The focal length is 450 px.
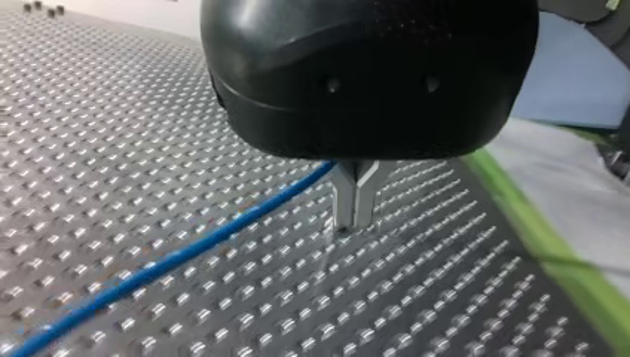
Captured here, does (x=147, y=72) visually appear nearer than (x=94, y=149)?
No

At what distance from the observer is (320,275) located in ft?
0.849

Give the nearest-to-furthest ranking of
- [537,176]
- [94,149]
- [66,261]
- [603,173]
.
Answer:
1. [66,261]
2. [94,149]
3. [537,176]
4. [603,173]

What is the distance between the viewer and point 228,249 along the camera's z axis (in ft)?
0.850

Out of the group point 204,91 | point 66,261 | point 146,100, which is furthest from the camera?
point 204,91

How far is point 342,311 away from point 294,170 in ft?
0.524

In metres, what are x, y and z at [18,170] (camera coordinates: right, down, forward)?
(-0.185, -0.014, 0.278)

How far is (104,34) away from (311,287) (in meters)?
0.499

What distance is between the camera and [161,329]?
0.198 metres

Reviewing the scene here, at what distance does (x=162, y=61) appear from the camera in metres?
0.541

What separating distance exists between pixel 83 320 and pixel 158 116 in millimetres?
243

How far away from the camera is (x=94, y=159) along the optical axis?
1.019 feet

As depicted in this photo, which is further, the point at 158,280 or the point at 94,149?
the point at 94,149

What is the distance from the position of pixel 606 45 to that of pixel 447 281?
3.377 feet

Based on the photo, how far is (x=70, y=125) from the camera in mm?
347

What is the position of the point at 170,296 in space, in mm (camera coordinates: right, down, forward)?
(-72, 50, 216)

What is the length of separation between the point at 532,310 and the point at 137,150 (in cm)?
29.0

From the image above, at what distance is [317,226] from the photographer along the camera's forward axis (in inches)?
11.87

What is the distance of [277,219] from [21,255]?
14.3 centimetres

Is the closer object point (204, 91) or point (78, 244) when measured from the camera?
point (78, 244)

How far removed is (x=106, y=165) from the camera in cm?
30.7

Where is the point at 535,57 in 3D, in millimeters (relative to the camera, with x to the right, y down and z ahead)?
(454, -285, 955)

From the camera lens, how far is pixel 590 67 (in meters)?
0.946
